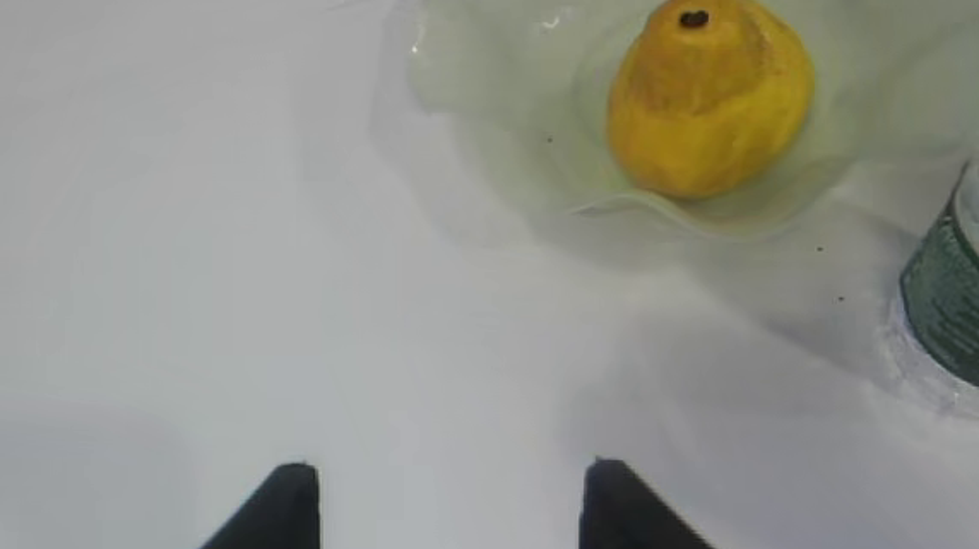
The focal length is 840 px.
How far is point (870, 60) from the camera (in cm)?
34.0
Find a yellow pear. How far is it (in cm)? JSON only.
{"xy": [714, 84], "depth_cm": 27.9}
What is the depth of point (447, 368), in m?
0.325
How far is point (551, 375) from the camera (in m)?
0.314
